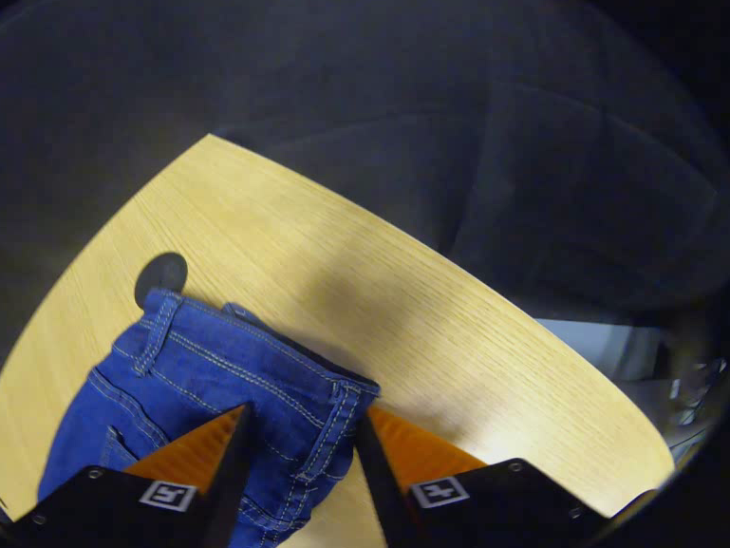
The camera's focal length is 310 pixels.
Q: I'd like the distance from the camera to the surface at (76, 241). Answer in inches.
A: 9 in
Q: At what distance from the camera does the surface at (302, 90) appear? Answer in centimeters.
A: 35 cm
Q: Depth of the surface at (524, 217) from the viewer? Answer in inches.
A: 25 in
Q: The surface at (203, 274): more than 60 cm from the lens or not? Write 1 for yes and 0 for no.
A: 0
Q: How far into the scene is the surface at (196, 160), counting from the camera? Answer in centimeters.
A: 34 cm
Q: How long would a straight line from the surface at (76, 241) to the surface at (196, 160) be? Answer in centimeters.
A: 21 cm
